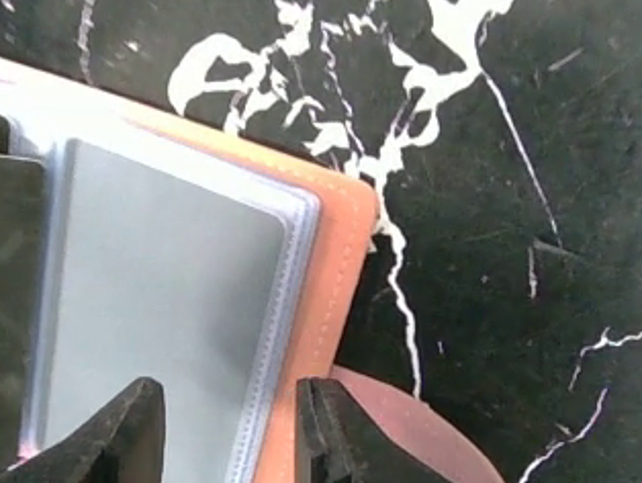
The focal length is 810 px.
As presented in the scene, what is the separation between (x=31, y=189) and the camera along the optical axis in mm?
173

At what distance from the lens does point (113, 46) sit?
0.169 m

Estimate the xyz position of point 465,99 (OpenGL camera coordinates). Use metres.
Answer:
(0.025, 0.025, -0.147)

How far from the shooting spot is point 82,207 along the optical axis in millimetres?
173

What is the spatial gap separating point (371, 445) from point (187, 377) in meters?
0.079

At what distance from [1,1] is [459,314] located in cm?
11.9

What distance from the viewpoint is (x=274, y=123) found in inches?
6.36

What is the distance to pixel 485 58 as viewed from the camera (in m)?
0.144

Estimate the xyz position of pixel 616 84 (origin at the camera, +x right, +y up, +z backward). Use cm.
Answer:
(4.9, 2.6, -13.8)

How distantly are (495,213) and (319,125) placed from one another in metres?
0.037

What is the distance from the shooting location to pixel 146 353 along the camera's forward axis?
0.584ft

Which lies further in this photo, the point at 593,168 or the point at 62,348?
the point at 62,348

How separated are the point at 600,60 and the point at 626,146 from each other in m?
0.015

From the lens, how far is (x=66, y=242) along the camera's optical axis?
17.7 cm

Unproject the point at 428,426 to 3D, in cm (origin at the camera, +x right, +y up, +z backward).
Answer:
(2.2, -3.8, -16.5)

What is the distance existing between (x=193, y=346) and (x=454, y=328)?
5.6cm

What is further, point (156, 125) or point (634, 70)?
point (156, 125)

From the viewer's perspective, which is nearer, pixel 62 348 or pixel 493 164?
pixel 493 164

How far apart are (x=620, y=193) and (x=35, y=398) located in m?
0.139

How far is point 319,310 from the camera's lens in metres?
0.164

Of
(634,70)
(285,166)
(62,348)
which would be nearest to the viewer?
(634,70)

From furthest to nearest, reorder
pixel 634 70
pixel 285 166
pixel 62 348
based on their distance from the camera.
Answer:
pixel 62 348
pixel 285 166
pixel 634 70

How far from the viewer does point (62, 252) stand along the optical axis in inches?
7.03
